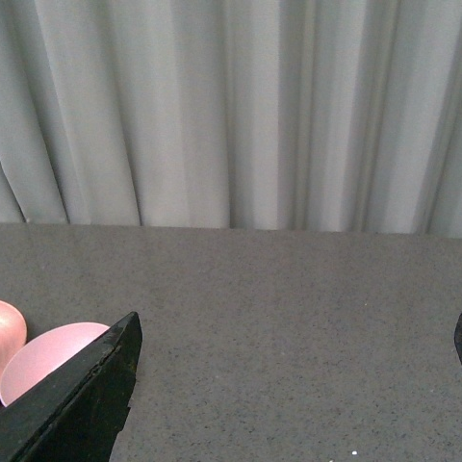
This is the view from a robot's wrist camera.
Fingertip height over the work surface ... 11 inches
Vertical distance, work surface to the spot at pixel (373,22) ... 14 inches
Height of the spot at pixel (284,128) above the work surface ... 8 inches
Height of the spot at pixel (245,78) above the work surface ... 11 inches
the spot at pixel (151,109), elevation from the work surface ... 9 inches
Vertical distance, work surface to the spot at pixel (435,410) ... 0 inches
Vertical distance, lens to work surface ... 14 inches
